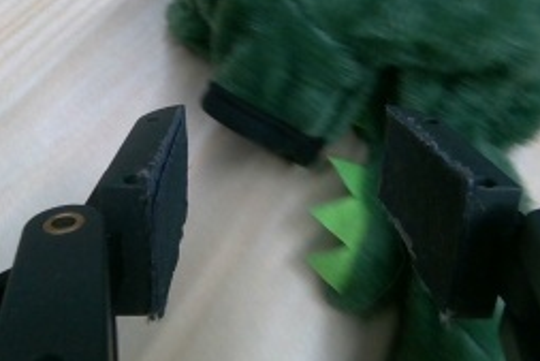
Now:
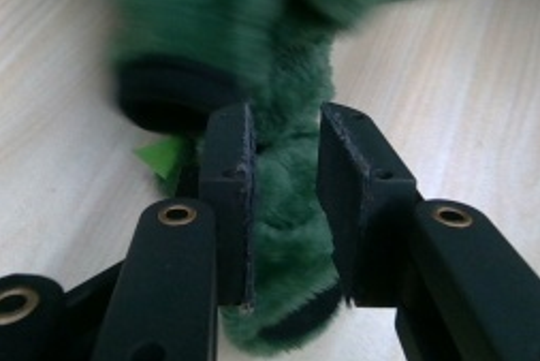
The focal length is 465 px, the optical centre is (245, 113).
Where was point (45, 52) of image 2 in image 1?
[84, 69]
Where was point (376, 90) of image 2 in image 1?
hidden
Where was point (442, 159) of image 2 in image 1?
hidden
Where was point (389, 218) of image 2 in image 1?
on the gripper
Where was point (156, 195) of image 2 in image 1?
hidden
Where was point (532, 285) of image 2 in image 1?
on the gripper
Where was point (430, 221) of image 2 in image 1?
on the gripper
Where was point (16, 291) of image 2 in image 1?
on the gripper
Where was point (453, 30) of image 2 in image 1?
hidden
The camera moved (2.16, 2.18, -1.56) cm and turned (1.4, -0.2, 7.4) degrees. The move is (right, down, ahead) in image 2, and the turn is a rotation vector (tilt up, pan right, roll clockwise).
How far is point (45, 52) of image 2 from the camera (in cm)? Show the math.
Same point in image 1: (84, 69)
Lens distortion: small
Corrected for the turn = (84, 69) rotated by (-1.4, 0.2, -7.4) degrees = (82, 101)
Parallax in y = 101 - 52 = 49 px
Pixels from centre = 101 - 113 = -12 px
Depth = (focal length · move down - pixels from centre · move ahead) / parallax = (465 · 2.18 - (-12) · (-1.56)) / 49 = (1013.7 - 18.72) / 49 = 994.98 / 49 = 20.3 cm
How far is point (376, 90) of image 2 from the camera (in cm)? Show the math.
Same point in image 1: hidden, so can't triangulate
Depth ≈ 21.1 cm
